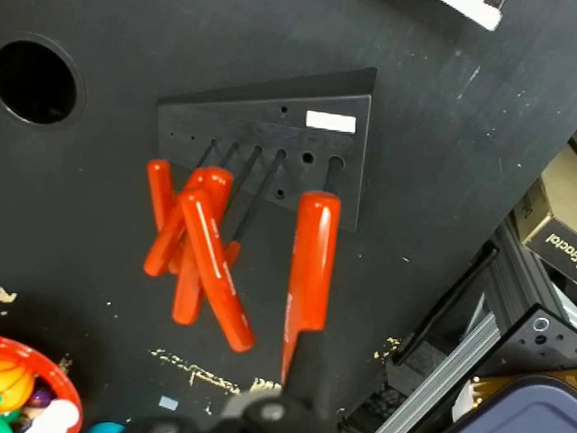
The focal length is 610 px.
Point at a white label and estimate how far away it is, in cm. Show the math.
Pixel: (326, 121)
Edges: (305, 118), (355, 125)
Apparent size = sqrt((355 - 305)^2 + (125 - 118)^2) = 50 px
True size: about 4.3 cm
Depth = focal length * true size / apparent size = 610 * 4.3 / 50 = 52.5 cm
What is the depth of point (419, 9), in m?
0.510
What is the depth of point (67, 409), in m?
0.652
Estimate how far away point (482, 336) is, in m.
0.622
